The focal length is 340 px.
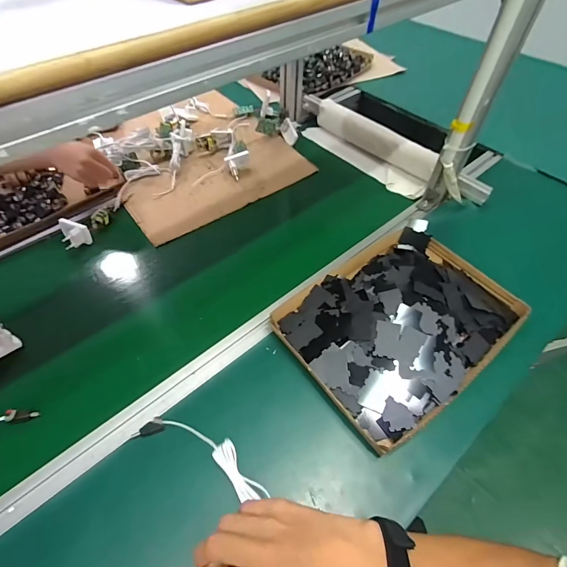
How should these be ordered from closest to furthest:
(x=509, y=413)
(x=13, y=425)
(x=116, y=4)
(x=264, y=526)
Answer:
1. (x=264, y=526)
2. (x=116, y=4)
3. (x=13, y=425)
4. (x=509, y=413)

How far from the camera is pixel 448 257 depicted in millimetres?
622

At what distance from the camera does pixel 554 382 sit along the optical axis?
1.284m

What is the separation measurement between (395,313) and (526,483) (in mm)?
1110

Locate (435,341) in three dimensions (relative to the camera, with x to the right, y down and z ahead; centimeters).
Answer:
(21.6, 8.3, 48.4)

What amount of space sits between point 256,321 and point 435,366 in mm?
264

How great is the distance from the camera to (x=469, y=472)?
113.1 centimetres

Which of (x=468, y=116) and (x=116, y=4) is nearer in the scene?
(x=116, y=4)

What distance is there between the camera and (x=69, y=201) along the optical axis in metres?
0.720

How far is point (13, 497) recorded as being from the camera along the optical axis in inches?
16.02

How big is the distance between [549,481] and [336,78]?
1.493m

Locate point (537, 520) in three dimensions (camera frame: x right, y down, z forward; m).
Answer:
(0.827, 0.770, 1.088)

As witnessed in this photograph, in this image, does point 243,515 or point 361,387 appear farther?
point 361,387

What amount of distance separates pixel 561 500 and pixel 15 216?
1.731 m

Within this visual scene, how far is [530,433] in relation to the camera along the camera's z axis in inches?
47.87

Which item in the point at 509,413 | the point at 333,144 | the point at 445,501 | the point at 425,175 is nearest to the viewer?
the point at 425,175

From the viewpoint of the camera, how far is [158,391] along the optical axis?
488 mm

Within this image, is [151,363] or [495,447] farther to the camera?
[495,447]

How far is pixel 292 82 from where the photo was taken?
34.16 inches

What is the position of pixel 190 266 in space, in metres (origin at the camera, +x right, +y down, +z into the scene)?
(-0.181, -0.032, 0.677)

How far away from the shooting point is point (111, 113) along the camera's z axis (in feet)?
0.784

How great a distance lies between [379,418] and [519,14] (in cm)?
57.0

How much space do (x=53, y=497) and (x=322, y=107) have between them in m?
0.975
